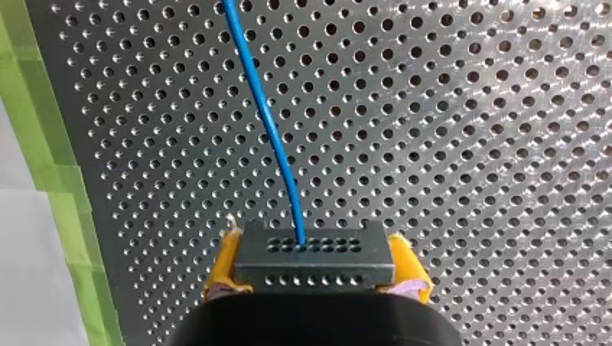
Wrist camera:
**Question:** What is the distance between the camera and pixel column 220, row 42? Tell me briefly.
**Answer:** Approximately 32.8 cm.

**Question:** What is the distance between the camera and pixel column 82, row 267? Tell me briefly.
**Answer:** Approximately 43.9 cm.

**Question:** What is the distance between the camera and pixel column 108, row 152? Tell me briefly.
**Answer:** Approximately 37.9 cm.

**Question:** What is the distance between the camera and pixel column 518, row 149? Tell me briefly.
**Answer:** Approximately 33.3 cm.

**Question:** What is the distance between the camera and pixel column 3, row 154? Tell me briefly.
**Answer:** Approximately 39.6 cm.

